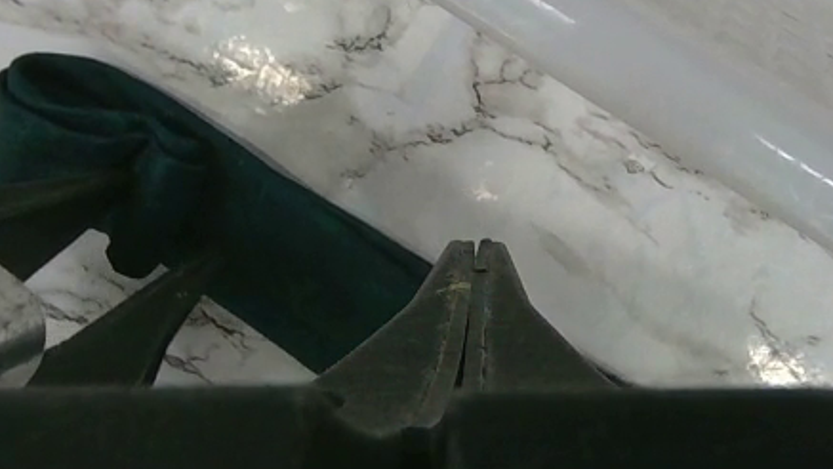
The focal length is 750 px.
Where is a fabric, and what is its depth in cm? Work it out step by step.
Location: (309, 277)
Edges: (151, 271), (234, 142)
Apparent size = sqrt((234 - 151)**2 + (271 - 142)**2) = 153 px
Real size ~ 4.8 cm
Depth = focal length * real size / apparent size = 750 * 4.8 / 153 = 23.5 cm
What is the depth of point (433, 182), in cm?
21.6
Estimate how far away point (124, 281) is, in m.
0.24
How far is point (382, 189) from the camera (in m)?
0.22
